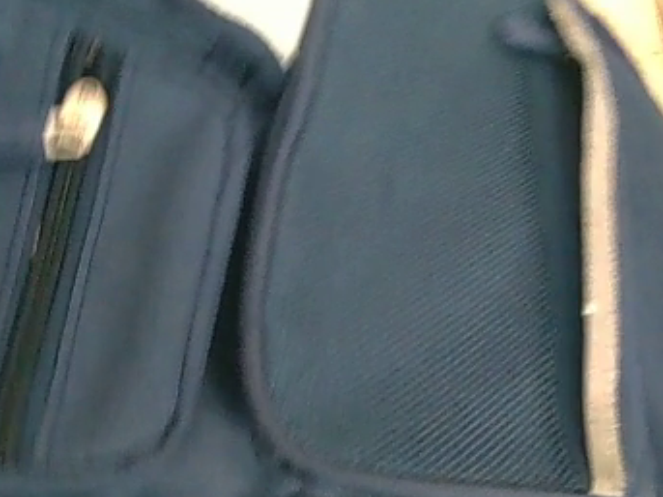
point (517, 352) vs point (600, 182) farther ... Point (600, 182)
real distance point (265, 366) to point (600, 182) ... 0.139 metres
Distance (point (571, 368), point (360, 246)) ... 0.071 metres
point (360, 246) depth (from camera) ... 0.220 metres
